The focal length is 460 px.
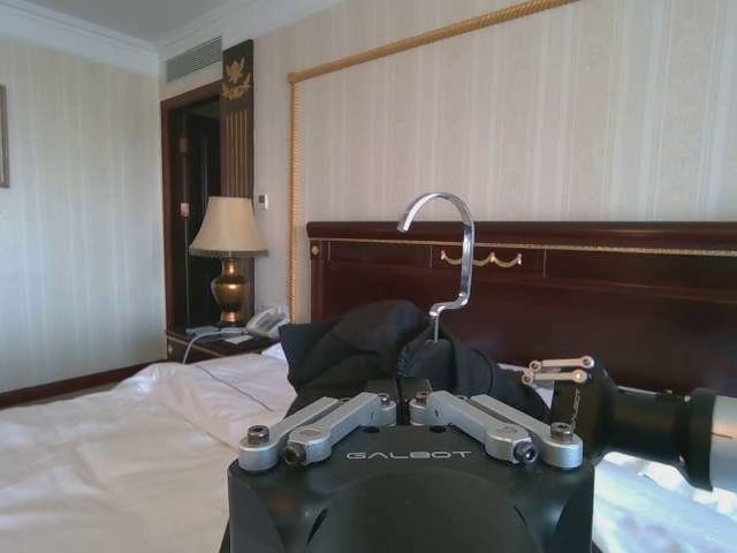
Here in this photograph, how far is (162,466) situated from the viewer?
1041 mm

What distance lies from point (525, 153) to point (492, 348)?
761mm

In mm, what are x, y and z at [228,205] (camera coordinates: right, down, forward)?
(-777, -420, 2473)

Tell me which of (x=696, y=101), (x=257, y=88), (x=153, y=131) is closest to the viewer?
(x=696, y=101)

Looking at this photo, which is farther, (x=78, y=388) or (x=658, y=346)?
(x=78, y=388)

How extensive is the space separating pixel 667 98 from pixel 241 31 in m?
2.404

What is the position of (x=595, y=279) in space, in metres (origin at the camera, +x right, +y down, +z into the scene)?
(0.766, -0.011, 1.537)

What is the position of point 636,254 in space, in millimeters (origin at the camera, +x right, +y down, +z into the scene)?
(853, -92, 1449)

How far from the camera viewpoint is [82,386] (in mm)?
3245

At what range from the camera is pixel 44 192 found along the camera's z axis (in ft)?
9.797

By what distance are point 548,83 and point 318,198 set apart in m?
1.258

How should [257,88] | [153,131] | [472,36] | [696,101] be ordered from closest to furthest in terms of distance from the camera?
[696,101] → [472,36] → [257,88] → [153,131]

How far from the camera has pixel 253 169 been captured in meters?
2.785

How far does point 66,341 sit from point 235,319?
4.849 ft

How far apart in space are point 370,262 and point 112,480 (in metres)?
1.414

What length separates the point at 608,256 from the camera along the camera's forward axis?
150.3 cm

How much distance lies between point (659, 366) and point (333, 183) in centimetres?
164.8

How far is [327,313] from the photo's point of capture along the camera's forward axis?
237.1 centimetres

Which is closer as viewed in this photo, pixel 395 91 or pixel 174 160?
pixel 395 91

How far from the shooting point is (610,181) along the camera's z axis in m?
1.528

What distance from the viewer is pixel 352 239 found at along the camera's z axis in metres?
2.213

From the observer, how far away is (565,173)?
1.619 meters

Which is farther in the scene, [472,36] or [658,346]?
[472,36]
